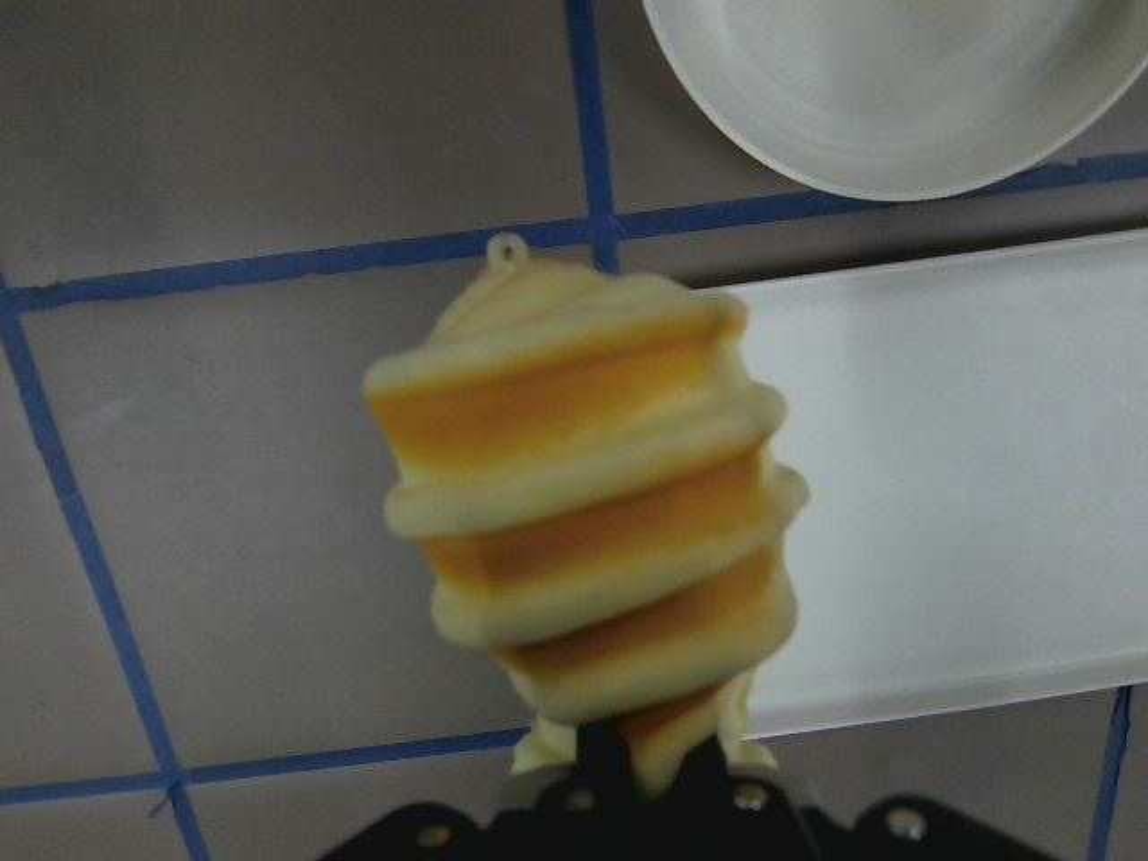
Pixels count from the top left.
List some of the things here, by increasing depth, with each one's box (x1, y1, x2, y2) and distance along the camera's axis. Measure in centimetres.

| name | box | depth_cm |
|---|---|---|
| white round plate | [644, 0, 1148, 201] | 31.2 |
| white rectangular tray | [728, 231, 1148, 735] | 36.5 |

